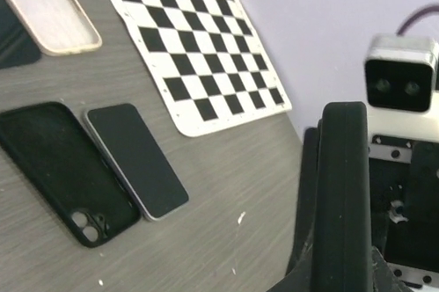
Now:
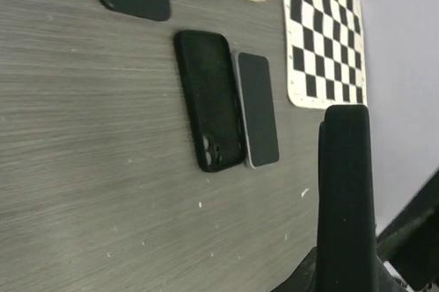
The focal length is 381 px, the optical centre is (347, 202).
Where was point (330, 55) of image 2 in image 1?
[220, 70]
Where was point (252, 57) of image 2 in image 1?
[109, 110]
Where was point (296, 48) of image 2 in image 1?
[169, 79]
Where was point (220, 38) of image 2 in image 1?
[54, 105]
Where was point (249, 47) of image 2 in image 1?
[103, 100]
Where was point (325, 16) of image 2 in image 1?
[197, 32]
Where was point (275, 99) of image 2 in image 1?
[161, 140]
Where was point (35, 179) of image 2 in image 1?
out of view
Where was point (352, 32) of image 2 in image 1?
[240, 36]
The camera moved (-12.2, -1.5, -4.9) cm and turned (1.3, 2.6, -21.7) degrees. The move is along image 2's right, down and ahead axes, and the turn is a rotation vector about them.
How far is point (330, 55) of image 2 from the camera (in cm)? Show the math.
In image 1: (220, 70)
Lens distortion: small
Corrected for the turn = (220, 70) rotated by (-1.3, -2.6, 21.7) degrees = (259, 37)
Shift in x = 259 - 330 = -71 px
Pixels from centre = 259 - 347 = -88 px
Depth = (focal length * move right - pixels from centre * move ahead) / shift = (381 * (-12.2) - (-88) * (-4.9)) / (-71) = (-4648.2 - 431.2) / (-71) = -5079.4 / (-71) = 71.5 cm
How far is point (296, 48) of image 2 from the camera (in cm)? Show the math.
In image 1: (169, 79)
Lens distortion: small
Corrected for the turn = (169, 79) rotated by (-1.3, -2.6, 21.7) degrees = (207, 25)
Shift in x = 207 - 296 = -89 px
Pixels from centre = 207 - 347 = -140 px
Depth = (focal length * move right - pixels from centre * move ahead) / shift = (381 * (-12.2) - (-140) * (-4.9)) / (-89) = (-4648.2 - 686) / (-89) = -5334.2 / (-89) = 59.9 cm
